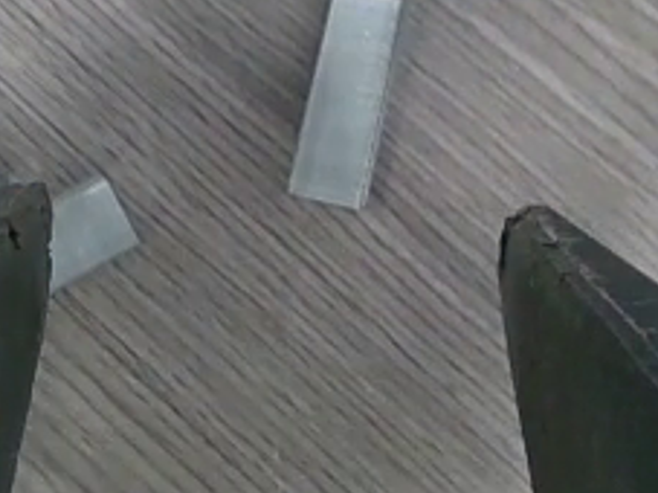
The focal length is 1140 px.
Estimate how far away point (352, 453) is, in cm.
17.7
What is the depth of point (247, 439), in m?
0.18
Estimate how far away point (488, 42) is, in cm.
18.7
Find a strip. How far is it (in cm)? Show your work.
Pixel: (340, 131)
Edge pixels: (311, 89), (385, 105)
Size in the image = sqrt((385 - 311)**2 + (105 - 89)**2) = 76 px
Physical size ~ 1.2 cm
Distance from the camera = focal length * physical size / size in the image = 1140 * 1.2 / 76 = 18.0 cm
